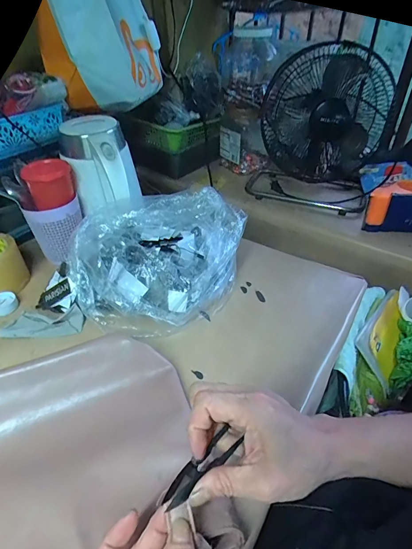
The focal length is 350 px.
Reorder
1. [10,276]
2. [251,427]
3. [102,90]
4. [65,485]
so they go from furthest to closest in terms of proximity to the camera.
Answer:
[102,90] → [10,276] → [65,485] → [251,427]

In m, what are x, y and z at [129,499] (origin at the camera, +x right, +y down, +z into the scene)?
(-0.069, 0.201, 0.308)

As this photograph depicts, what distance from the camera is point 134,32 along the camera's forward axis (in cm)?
77.0

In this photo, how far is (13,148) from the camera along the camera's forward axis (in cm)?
62.6

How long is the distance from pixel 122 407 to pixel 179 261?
0.214 metres

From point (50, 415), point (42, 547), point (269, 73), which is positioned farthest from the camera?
point (269, 73)

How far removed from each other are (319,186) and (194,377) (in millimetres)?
648

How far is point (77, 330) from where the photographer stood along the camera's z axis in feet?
1.711

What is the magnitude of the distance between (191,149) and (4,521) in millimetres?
948

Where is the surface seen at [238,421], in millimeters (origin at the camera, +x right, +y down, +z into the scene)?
(23, 105, 248)

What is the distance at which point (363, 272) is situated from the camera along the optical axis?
0.776 metres

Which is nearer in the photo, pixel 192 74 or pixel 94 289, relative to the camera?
pixel 94 289

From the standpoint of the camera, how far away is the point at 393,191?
0.713 metres

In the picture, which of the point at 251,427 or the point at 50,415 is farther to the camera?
the point at 50,415

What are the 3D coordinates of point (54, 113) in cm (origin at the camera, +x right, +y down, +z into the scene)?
(-29.3, -31.3, 67.0)

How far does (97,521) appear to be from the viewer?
11.79 inches

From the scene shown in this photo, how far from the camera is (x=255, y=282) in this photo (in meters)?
0.595

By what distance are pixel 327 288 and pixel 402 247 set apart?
0.260 m

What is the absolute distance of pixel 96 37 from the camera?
24.64 inches

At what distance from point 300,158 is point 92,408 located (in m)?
0.760

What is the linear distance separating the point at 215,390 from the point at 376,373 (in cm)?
42.7

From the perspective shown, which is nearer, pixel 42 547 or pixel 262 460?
pixel 262 460

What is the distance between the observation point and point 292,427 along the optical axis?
25.7 cm
